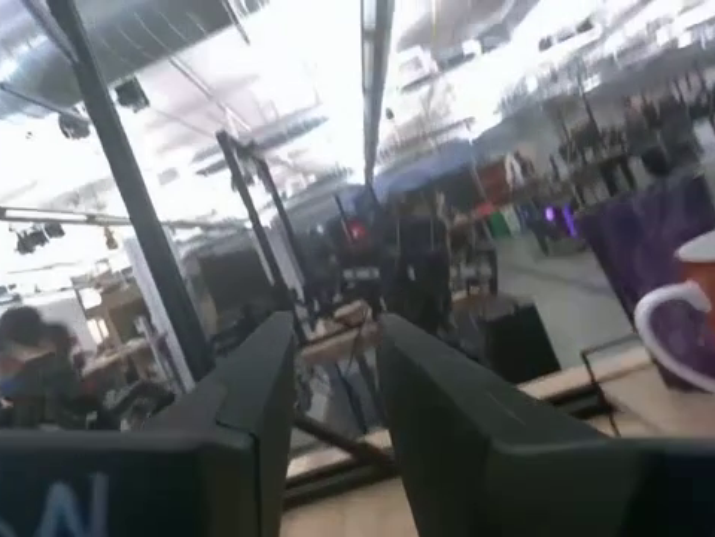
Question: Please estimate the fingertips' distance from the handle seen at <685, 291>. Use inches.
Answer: 11.7 in.

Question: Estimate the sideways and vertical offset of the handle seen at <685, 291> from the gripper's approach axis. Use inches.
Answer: Right by 9.2 in, then down by 2.4 in.

